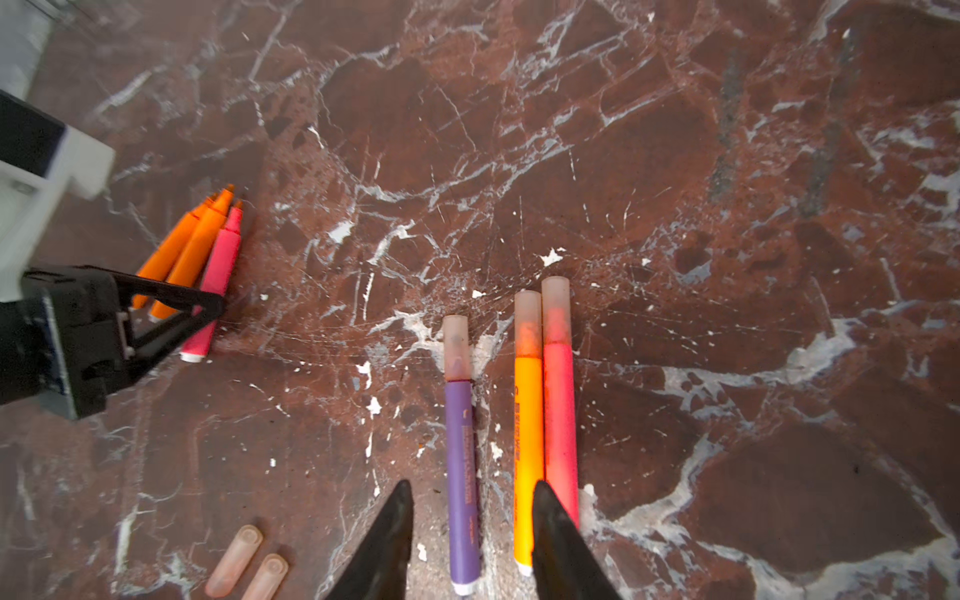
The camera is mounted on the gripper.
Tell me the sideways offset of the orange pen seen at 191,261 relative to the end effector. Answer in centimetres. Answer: left 22.5
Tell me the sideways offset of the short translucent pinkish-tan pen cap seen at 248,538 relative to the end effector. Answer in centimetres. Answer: left 13.8
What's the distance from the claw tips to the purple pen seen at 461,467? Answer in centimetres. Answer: 9.3
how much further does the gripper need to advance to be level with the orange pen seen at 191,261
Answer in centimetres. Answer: 20.5
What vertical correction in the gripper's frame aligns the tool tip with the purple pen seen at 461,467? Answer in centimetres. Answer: down 6.8
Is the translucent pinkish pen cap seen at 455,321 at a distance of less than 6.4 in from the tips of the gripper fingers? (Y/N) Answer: Y
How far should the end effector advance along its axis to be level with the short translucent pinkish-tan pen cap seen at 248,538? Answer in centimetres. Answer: 6.9
